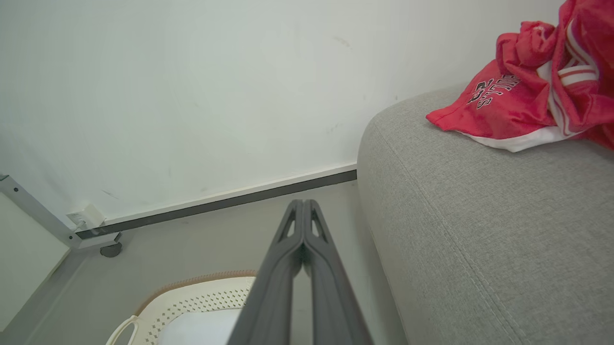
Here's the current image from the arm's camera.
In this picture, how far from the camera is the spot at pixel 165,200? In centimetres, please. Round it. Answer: Around 87cm
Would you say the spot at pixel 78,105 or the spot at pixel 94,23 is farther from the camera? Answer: The spot at pixel 78,105
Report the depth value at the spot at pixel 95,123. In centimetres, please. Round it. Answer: Around 68cm
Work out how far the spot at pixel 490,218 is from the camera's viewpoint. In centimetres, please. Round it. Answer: Around 21cm
